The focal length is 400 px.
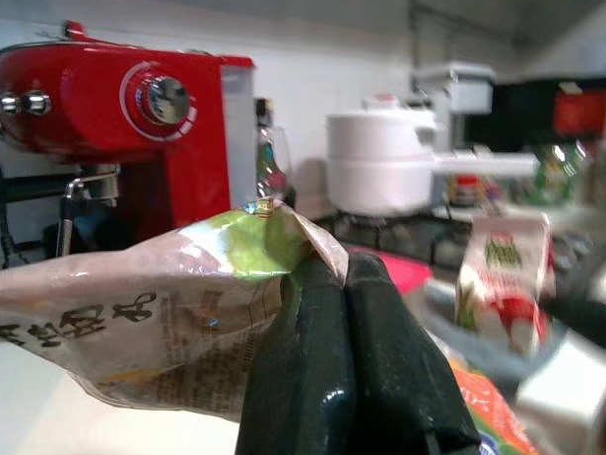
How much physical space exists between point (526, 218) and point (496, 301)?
79 millimetres

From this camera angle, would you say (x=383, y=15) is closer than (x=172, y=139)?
No

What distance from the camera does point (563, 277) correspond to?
19.15 inches

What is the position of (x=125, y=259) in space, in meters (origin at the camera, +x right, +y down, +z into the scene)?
(-0.038, 0.007, 0.086)

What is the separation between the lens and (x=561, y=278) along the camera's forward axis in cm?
48.2

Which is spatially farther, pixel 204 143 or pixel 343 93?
pixel 343 93

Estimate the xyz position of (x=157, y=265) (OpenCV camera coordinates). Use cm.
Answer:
(-3.1, 0.8, 8.5)

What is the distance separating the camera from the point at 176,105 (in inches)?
15.34

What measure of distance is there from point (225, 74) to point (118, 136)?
0.14 metres

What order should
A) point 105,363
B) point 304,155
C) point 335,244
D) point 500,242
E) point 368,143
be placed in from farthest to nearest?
point 304,155, point 368,143, point 500,242, point 105,363, point 335,244

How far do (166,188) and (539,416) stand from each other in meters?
0.39

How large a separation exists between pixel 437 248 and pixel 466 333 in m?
0.24

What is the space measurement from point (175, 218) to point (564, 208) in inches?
33.06

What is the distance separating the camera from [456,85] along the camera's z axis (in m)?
0.92

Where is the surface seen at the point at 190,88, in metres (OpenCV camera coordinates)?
(-0.114, -0.141, 0.406)

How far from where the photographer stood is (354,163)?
0.66 m

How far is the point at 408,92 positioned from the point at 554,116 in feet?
1.21

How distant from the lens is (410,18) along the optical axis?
982 millimetres

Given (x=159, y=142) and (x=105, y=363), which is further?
(x=159, y=142)

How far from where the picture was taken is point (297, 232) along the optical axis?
0.09 m

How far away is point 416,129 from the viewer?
25.34 inches

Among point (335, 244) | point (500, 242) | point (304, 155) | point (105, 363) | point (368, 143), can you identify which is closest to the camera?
point (335, 244)

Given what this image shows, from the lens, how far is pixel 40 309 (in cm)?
8.4
